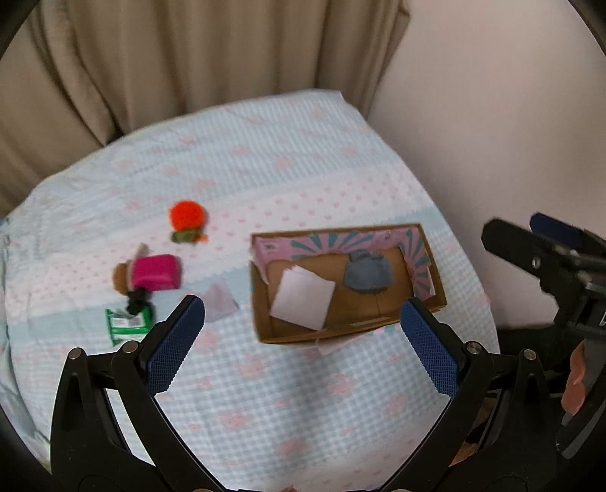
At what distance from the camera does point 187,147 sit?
587 mm

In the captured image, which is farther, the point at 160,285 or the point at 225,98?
the point at 225,98

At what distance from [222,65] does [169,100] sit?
0.749ft

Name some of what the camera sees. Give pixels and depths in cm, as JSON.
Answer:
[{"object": "orange pom-pom toy", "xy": [187, 218], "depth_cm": 45.4}, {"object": "lilac cloth scrap", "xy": [219, 307], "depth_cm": 41.6}, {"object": "green packet", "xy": [126, 326], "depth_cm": 33.8}, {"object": "pale blue checked cloth", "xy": [283, 397], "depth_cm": 33.6}, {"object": "open cardboard box", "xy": [325, 335], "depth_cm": 33.0}]

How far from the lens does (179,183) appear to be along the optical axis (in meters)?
0.56

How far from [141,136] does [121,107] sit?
0.16 m

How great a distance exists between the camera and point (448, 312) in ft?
1.33

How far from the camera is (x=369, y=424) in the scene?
0.984ft

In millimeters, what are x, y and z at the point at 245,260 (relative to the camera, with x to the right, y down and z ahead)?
(-113, 54, 464)

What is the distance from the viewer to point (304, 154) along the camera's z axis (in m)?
0.61

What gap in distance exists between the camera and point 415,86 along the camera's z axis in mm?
637

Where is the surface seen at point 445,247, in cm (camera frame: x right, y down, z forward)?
(34.7, 3.2, 49.0)

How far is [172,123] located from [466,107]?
909 millimetres

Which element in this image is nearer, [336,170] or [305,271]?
[305,271]

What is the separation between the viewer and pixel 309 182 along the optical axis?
1.866ft

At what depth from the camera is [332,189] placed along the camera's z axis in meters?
0.56

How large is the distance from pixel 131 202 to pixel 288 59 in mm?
660

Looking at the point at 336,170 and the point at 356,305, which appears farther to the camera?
the point at 336,170
